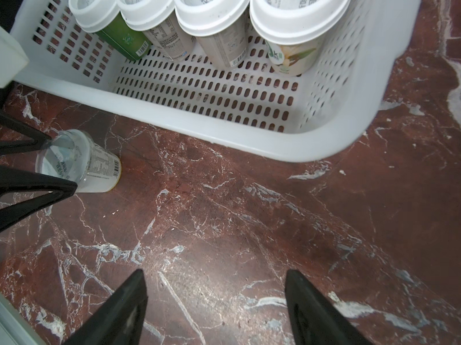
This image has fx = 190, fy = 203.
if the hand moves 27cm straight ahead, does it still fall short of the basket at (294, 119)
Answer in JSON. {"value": false}
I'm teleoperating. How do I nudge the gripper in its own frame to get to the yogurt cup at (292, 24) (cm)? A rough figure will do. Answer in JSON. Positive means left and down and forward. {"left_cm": -5, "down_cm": -11, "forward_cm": 11}
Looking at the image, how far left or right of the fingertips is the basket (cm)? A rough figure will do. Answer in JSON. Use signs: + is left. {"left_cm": -8}
